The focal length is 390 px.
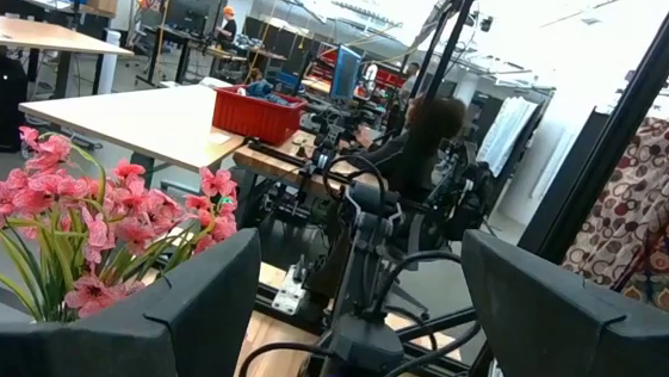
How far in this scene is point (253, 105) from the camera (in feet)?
6.760

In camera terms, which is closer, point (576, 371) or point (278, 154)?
point (576, 371)

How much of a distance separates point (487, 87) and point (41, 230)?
5.519 meters

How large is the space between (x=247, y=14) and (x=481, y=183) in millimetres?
4271

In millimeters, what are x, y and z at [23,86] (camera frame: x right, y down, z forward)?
(-2259, -740, 2738)

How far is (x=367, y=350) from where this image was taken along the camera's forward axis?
33.6 cm

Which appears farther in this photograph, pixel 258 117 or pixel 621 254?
pixel 621 254

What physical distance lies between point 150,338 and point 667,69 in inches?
29.67

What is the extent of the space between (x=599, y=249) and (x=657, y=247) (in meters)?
0.498

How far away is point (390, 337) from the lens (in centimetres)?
37.3

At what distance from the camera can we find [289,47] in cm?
500.4

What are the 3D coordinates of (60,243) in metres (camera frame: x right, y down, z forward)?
(-0.213, 0.043, 0.295)

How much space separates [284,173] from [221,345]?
182.8 centimetres

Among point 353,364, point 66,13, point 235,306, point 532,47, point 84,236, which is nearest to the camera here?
point 235,306

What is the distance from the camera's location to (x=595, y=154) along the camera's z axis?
0.625m

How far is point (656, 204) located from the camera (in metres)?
2.520

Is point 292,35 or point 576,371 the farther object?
point 292,35

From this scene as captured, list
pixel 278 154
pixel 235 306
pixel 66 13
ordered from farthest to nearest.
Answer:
pixel 66 13
pixel 278 154
pixel 235 306

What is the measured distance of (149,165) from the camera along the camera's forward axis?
1.744 metres

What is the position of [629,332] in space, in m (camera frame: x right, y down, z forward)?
(0.044, 0.021, 0.058)

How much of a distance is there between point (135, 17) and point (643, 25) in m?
5.579

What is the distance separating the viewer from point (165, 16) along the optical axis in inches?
184.60

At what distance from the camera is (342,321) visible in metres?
0.375
